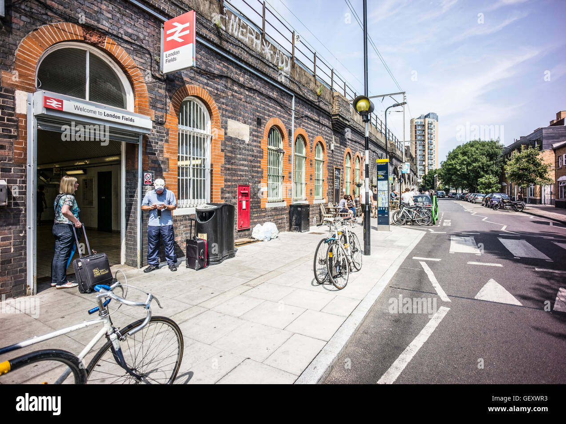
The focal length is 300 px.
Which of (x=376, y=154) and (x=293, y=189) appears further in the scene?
(x=376, y=154)

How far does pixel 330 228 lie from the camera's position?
19.3 ft

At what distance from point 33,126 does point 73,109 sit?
65 cm

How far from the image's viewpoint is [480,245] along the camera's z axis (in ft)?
32.4

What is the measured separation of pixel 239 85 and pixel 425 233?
31.7 ft

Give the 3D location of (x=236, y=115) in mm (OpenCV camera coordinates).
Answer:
(-1479, -3061, 9674)

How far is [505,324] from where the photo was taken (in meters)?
4.20

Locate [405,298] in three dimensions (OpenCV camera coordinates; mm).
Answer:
(2130, 1517, 5317)

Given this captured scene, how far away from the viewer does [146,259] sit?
6.86 meters

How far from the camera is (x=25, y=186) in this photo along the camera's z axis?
4879 millimetres

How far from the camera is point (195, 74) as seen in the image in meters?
8.01

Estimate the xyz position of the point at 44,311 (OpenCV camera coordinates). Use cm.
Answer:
(-341, 142, 435)

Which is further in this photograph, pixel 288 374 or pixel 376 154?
pixel 376 154

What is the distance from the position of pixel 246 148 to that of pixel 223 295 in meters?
6.15

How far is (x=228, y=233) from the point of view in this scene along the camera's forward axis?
765 cm

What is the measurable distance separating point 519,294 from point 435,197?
12.6m

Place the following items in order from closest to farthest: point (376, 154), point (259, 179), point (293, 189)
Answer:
point (259, 179), point (293, 189), point (376, 154)

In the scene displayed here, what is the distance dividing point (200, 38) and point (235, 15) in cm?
212

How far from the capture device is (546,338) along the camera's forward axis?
377 centimetres

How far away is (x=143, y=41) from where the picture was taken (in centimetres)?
677

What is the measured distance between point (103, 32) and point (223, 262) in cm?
543
